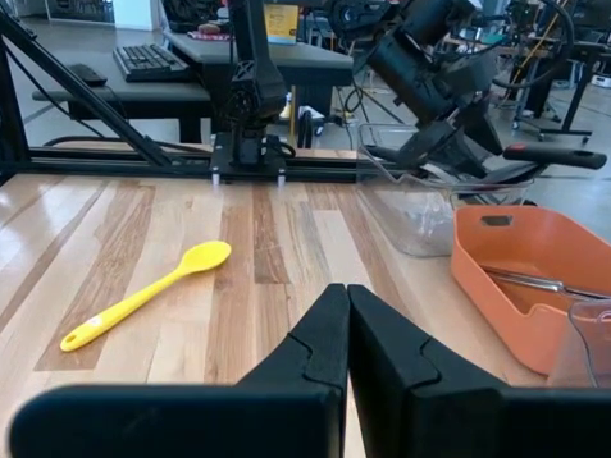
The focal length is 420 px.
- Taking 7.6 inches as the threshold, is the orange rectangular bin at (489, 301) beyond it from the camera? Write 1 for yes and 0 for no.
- 1
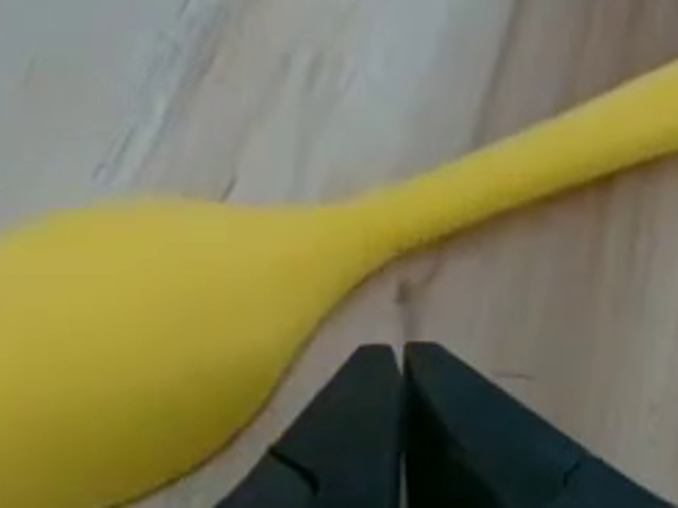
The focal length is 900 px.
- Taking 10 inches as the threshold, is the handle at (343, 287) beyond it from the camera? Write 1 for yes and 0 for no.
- 0
